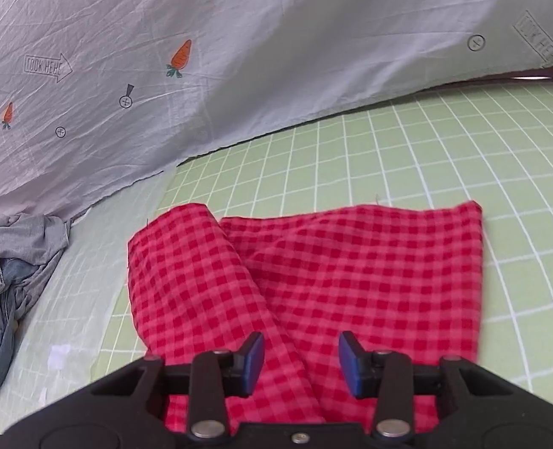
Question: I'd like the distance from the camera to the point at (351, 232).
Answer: 266 mm

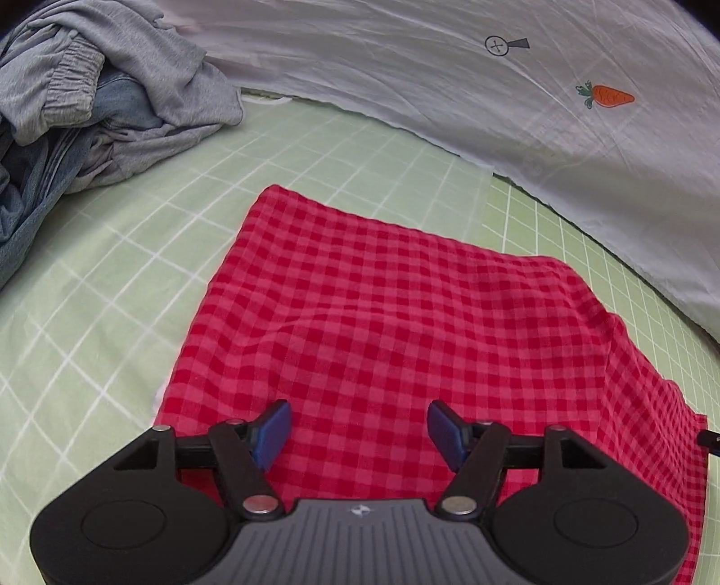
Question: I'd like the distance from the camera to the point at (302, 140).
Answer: 305 mm

